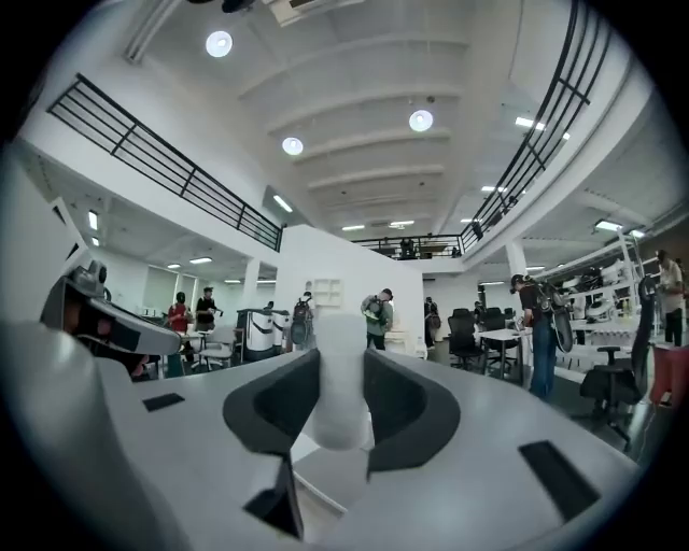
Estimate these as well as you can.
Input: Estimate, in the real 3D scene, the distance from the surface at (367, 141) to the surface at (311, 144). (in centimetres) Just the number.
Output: 171.5
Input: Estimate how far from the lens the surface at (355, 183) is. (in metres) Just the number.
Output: 5.717
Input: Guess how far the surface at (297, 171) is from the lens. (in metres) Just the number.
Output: 5.247
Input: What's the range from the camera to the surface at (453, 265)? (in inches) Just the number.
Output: 170.4
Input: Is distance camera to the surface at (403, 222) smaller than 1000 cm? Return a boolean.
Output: True
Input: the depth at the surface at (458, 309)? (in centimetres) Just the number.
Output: 258.4
